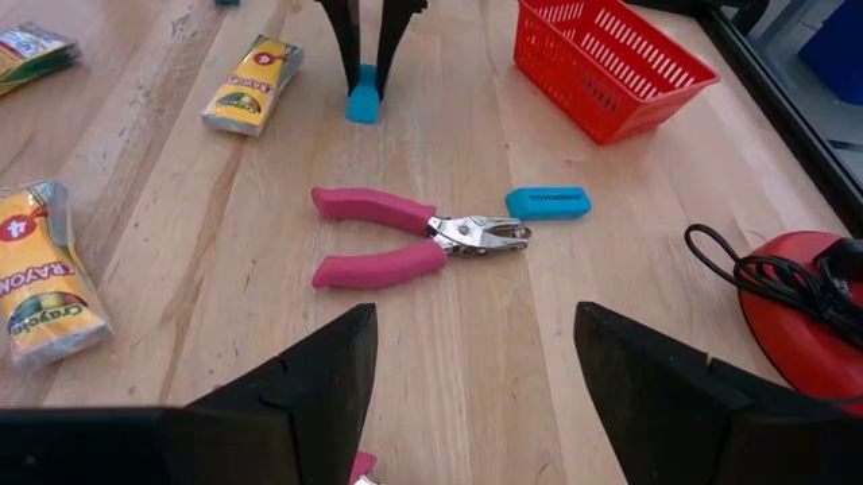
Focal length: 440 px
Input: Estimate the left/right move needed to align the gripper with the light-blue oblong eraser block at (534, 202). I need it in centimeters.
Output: Right: 5.6 cm.
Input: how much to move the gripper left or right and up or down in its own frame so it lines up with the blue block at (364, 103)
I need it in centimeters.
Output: Left: 6.1 cm, up: 4.2 cm.
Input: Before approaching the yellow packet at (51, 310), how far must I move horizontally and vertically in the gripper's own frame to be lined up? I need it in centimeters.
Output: Left: 17.1 cm, down: 3.3 cm.
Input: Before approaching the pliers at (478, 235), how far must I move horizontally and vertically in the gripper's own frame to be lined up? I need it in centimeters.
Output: Right: 1.6 cm, down: 3.1 cm.
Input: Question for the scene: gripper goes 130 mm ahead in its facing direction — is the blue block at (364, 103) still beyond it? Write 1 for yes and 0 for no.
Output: 1
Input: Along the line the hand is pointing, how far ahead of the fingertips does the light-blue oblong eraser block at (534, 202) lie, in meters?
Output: 0.190 m.
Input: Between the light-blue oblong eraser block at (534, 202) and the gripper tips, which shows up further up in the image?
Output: The light-blue oblong eraser block at (534, 202).
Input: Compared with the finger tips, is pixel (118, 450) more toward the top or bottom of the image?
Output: Bottom.
